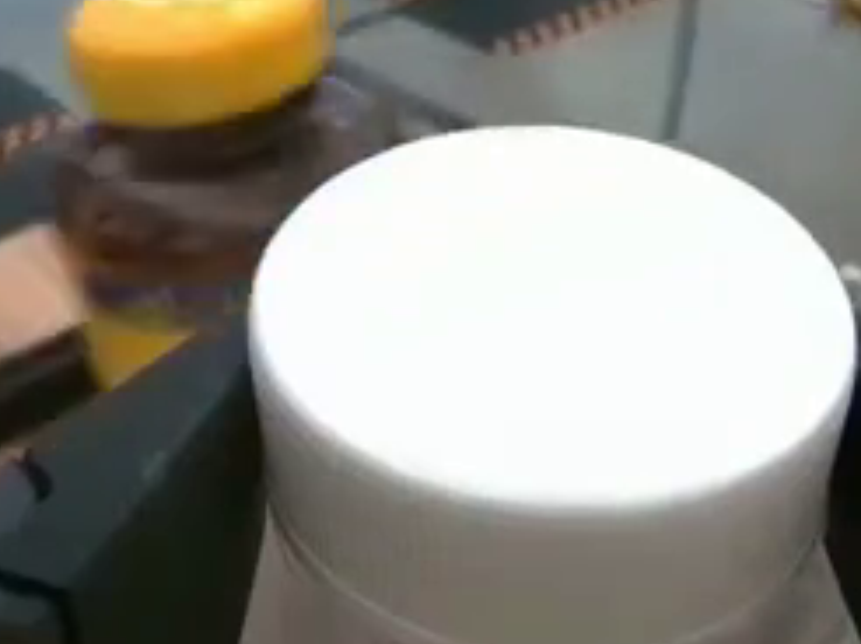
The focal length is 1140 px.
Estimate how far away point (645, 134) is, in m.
2.135
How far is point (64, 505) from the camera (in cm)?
6.8
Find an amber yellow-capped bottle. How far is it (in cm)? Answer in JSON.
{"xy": [225, 124], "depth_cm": 20.4}
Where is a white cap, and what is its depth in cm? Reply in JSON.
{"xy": [554, 313], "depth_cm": 9.1}
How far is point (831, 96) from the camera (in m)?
2.205
